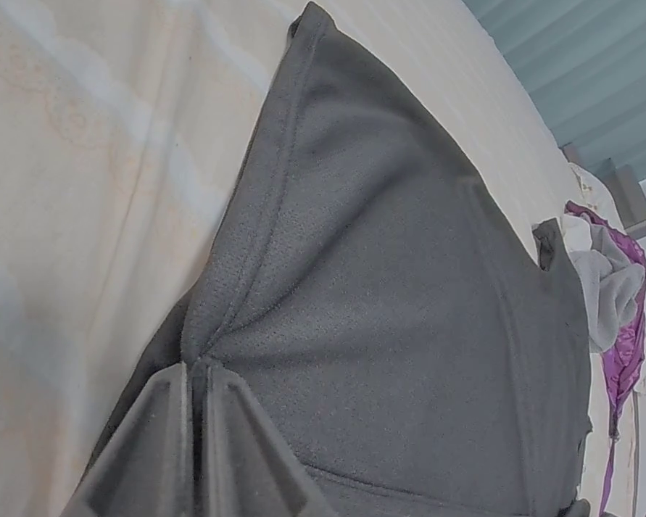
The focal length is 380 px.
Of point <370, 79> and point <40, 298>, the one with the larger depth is point <370, 79>.
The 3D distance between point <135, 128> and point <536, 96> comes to 1900 mm.
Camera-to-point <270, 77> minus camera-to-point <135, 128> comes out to 64 mm.
